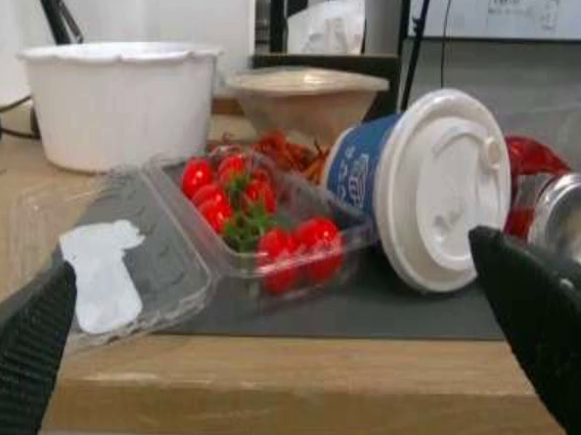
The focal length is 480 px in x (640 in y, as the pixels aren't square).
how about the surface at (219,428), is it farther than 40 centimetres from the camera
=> no
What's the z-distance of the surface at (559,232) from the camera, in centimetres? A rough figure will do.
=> 28 centimetres
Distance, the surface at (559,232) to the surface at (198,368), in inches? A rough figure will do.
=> 8 inches
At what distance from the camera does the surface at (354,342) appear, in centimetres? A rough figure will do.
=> 25 centimetres
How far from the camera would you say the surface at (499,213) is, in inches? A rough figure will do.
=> 11 inches
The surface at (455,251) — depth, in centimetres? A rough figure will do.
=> 28 centimetres
